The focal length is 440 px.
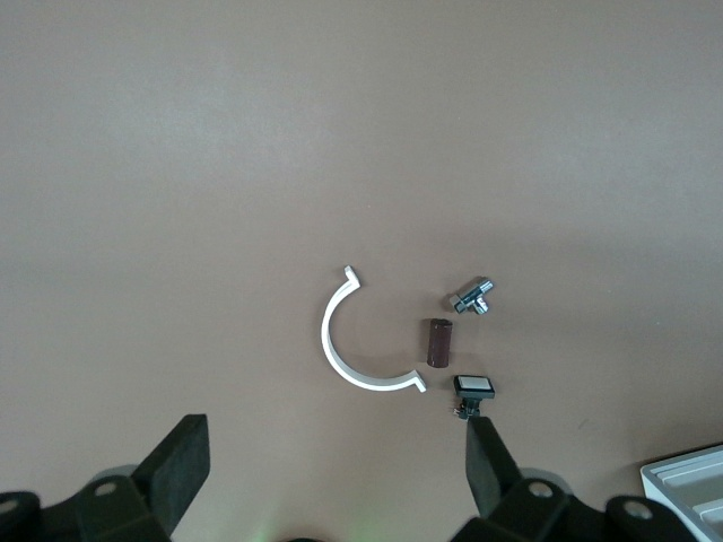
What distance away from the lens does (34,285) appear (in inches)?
23.27

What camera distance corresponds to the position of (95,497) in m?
0.106

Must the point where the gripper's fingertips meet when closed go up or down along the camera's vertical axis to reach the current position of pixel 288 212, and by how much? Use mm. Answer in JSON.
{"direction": "up", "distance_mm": 144}

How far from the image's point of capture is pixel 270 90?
1.753 ft

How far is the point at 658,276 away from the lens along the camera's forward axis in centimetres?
58.4

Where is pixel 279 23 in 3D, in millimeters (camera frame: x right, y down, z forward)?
(-102, -301, 517)

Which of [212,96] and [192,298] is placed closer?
[212,96]

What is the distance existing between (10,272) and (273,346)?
368mm

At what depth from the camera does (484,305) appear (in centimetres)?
57.7

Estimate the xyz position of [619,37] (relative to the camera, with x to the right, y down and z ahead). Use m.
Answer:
(0.304, -0.284, 0.518)

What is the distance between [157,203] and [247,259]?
13.5cm

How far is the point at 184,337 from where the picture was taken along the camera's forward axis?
1.991ft

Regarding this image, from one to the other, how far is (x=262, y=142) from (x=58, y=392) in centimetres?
46.6

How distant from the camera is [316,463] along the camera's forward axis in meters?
0.649

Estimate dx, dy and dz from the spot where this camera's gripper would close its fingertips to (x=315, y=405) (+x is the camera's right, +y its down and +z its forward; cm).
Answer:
(-6.1, 12.5, 46.5)

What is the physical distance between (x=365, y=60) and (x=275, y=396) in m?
0.463

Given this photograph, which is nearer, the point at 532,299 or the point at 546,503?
the point at 546,503

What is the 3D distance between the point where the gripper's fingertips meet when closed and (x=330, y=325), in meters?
0.440

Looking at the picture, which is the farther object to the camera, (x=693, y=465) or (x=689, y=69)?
(x=693, y=465)

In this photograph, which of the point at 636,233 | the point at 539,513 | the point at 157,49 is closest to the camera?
the point at 539,513

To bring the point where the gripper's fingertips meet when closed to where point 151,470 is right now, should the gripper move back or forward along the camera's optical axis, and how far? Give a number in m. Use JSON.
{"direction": "back", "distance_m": 0.049}

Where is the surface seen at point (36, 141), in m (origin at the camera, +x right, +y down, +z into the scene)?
(-0.416, -0.170, 0.549)

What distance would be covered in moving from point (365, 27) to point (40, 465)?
2.528ft

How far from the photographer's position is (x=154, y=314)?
60.0cm

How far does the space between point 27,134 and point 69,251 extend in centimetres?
15.2

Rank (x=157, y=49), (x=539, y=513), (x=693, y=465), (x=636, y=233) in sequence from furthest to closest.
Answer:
1. (x=693, y=465)
2. (x=636, y=233)
3. (x=157, y=49)
4. (x=539, y=513)

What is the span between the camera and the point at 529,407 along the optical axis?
24.70 inches
